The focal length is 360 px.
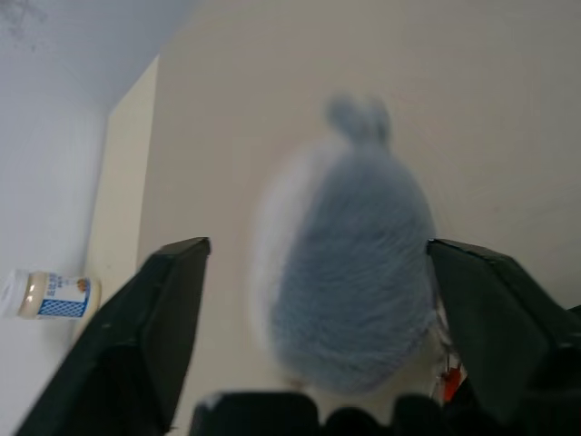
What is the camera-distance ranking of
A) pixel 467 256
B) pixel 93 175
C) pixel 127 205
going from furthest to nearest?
pixel 93 175, pixel 127 205, pixel 467 256

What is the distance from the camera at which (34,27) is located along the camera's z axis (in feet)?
2.013

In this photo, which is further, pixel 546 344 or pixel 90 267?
pixel 90 267

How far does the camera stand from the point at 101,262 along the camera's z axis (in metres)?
0.547

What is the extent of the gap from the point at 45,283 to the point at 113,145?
29.6cm

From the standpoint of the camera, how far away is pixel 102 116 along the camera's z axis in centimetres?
68.9

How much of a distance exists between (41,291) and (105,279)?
8.0 cm

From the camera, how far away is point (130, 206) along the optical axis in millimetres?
505

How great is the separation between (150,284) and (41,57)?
2.494ft

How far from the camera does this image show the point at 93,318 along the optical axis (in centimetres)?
6.4

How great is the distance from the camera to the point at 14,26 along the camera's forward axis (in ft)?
1.956

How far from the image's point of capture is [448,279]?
92mm

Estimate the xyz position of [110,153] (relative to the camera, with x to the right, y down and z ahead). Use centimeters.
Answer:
(-34.0, -12.6, 66.4)

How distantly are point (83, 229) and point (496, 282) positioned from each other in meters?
0.701

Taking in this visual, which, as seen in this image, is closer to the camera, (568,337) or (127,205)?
(568,337)

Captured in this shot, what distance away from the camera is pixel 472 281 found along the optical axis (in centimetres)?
8.1

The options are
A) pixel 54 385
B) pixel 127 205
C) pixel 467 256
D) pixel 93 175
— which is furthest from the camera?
pixel 93 175

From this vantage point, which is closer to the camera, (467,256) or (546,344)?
(546,344)

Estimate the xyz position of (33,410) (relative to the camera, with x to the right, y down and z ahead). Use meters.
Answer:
(-0.039, 0.029, 0.053)

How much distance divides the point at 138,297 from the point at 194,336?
0.028 metres

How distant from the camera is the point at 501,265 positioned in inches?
2.93

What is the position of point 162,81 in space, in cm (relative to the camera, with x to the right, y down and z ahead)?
(-19.5, -21.2, 53.8)
